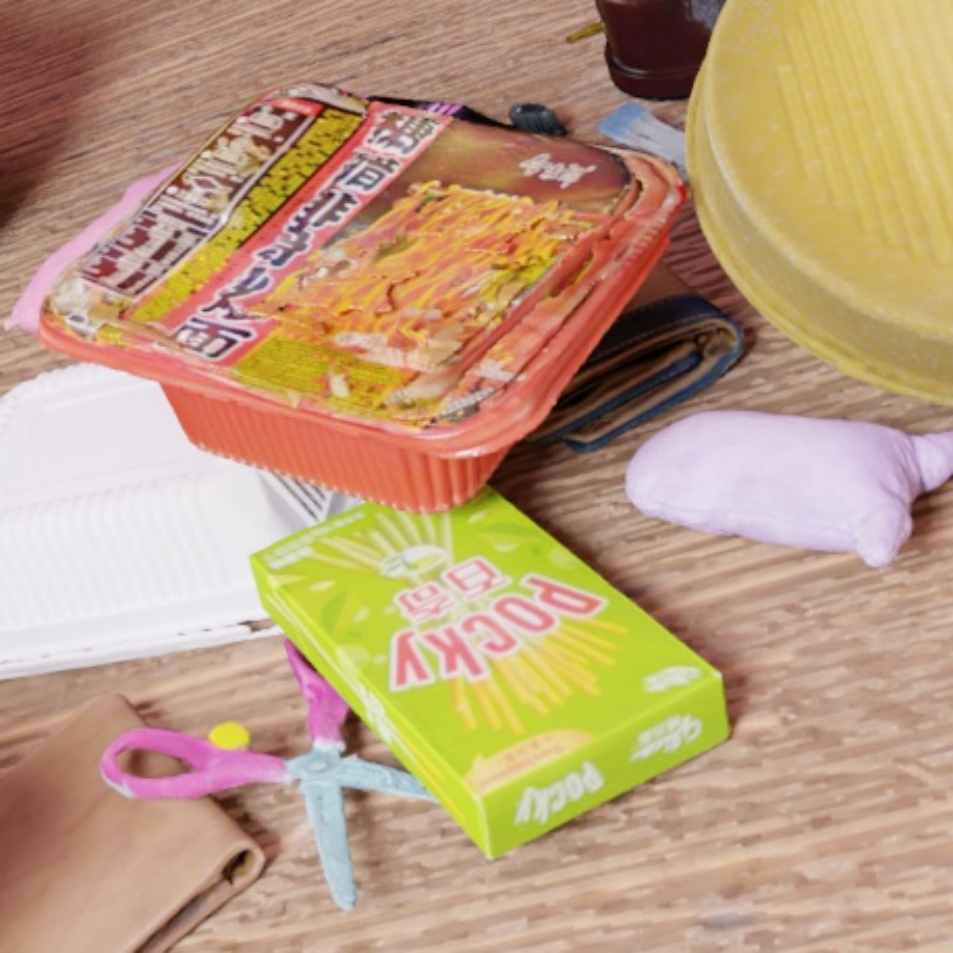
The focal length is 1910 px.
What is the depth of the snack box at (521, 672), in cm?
59.7
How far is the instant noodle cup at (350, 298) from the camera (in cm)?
65.4
